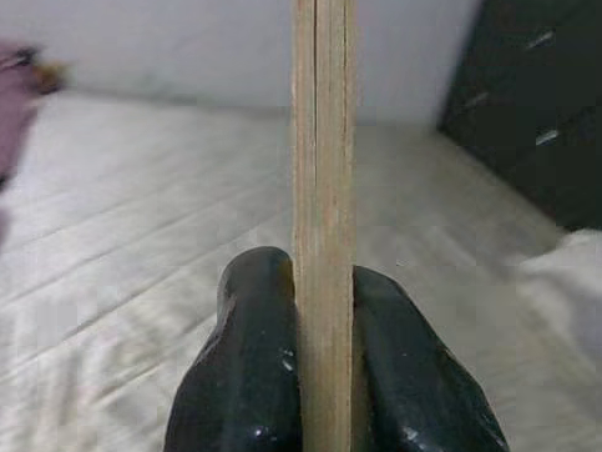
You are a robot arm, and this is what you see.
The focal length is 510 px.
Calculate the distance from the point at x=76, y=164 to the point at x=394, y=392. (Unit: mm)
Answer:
About 998 millimetres.
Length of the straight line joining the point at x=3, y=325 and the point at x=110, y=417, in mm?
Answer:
About 190 millimetres.
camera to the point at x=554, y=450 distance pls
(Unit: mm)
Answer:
About 607 millimetres.
